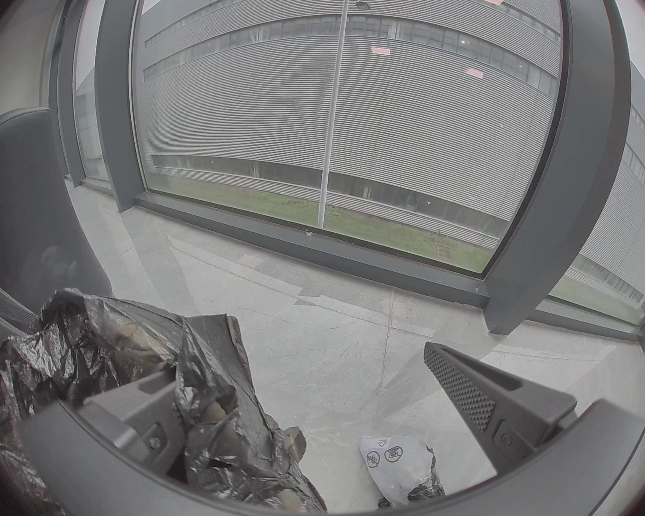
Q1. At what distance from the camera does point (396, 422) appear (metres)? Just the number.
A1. 0.243

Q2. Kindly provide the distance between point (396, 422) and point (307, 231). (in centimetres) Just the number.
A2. 47.8

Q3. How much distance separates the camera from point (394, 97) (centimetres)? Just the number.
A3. 31.8

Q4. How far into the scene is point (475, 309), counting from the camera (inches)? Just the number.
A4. 16.6

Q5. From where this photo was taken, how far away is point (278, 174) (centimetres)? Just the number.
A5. 50.5

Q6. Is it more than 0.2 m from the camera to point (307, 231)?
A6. Yes.

